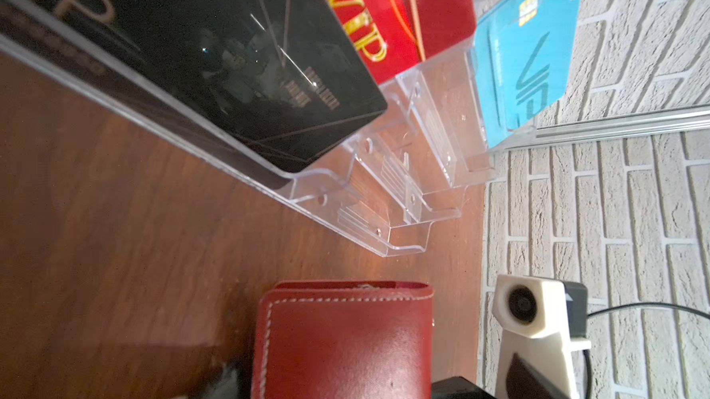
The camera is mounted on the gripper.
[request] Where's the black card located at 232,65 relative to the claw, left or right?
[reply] left
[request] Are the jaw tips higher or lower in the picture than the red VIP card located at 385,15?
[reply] Lower.
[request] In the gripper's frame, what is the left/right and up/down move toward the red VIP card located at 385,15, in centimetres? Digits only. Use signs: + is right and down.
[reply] 0.4, -10.3
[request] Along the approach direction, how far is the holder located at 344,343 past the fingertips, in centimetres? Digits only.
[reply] 0.7
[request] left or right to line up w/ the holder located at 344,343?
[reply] left
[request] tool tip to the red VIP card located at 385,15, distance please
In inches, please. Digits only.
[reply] 4.4
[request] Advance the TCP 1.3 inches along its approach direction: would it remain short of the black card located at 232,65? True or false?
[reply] False.
